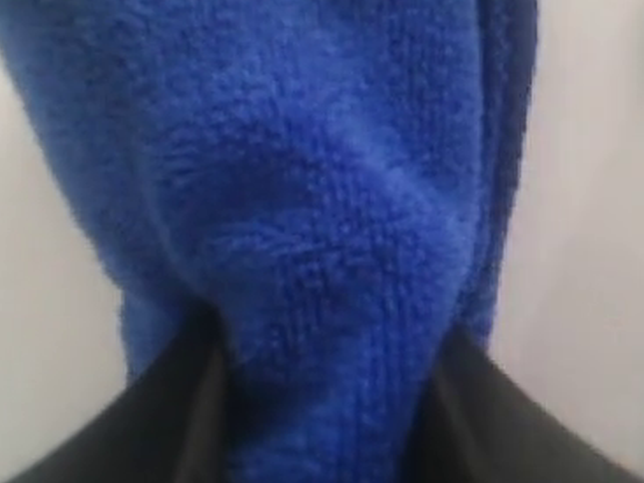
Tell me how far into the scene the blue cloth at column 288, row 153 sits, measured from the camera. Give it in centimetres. Estimated at 9.4 cm.
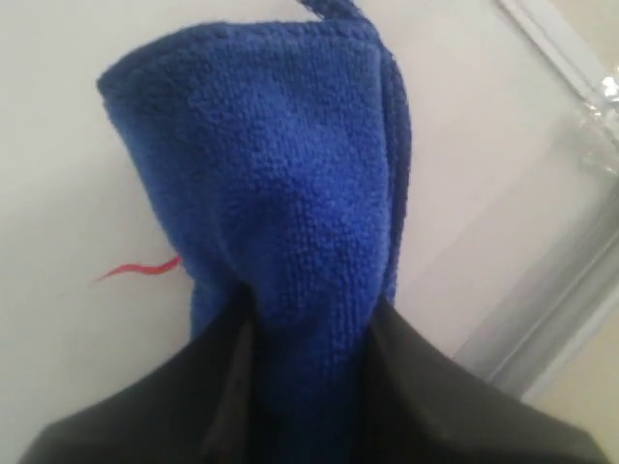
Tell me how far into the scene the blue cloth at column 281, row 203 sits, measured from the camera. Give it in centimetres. Estimated at 9.4 cm.
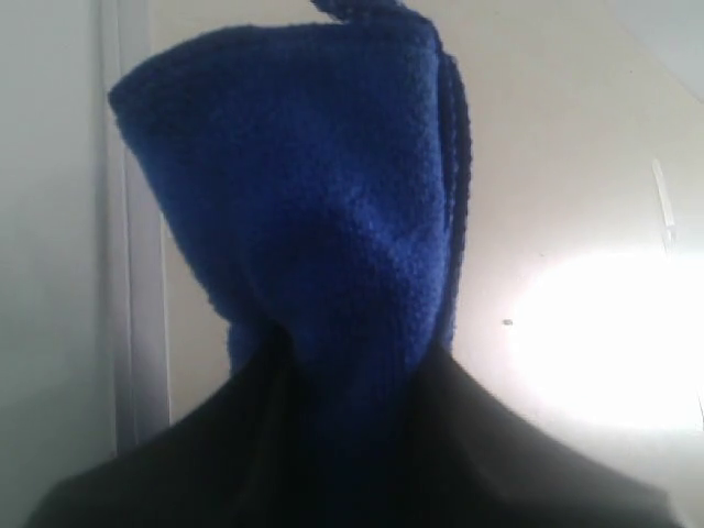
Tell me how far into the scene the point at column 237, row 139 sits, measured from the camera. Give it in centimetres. Estimated at 9.6 cm.
